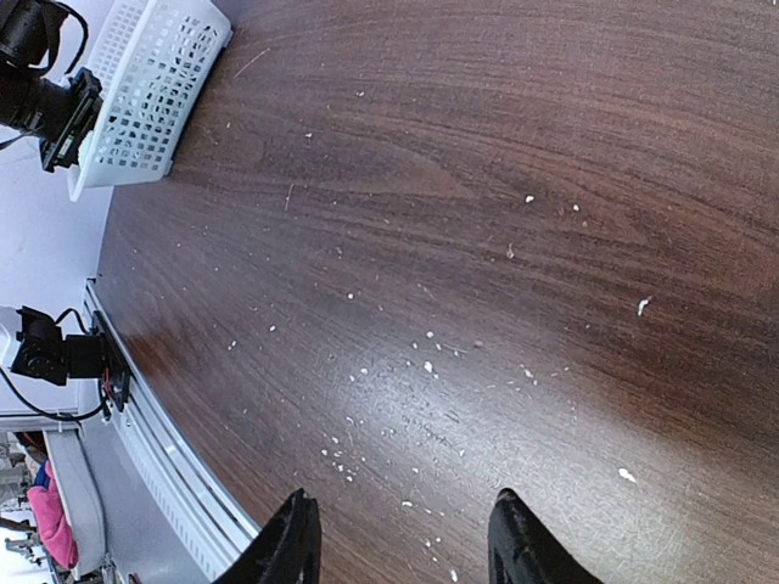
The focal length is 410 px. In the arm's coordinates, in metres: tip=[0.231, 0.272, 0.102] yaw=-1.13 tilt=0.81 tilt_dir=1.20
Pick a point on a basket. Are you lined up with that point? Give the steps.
Basket: at (158, 48)
Where the gripper would land if it went straight down: (526, 438)
Gap right in the image ≈ -0.269 m
Gap up in the image ≈ 0.308 m
Image right, in the arm's axes = (cos(yaw), sin(yaw)) = (cos(-1.13), sin(-1.13)) = (0.427, -0.904)
Image up, in the arm's axes = (-sin(yaw), cos(yaw)) = (0.904, 0.427)
Move = gap right · image right + gap up · image up = -0.269 · (0.427, -0.904) + 0.308 · (0.904, 0.427) = (0.164, 0.375) m
Goal = tip + move = (0.231, 0.272) + (0.164, 0.375) = (0.395, 0.647) m
Length of the move = √(0.164² + 0.375²) = 0.409 m
Lined up (within 0.02 m)? 0.409 ≥ 0.02, so no
